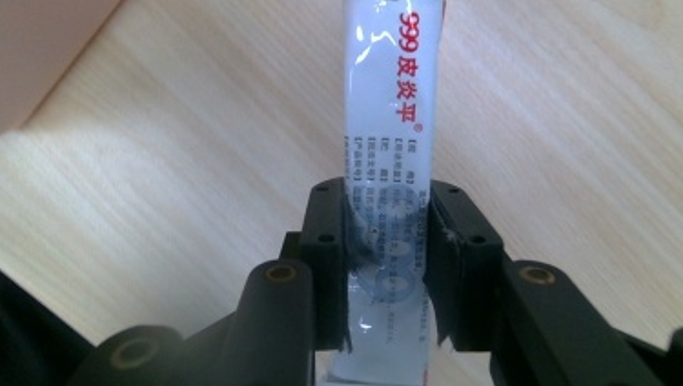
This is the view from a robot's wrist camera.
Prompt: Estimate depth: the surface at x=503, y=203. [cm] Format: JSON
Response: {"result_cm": 14.6}

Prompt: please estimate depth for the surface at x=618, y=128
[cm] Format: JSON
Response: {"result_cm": 13.6}

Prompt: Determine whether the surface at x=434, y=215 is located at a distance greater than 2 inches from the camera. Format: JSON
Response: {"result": true}

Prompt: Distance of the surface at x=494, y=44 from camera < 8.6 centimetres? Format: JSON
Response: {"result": false}

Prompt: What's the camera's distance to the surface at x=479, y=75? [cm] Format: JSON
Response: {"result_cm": 13.4}

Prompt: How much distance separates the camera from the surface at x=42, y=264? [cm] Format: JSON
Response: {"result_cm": 16.4}

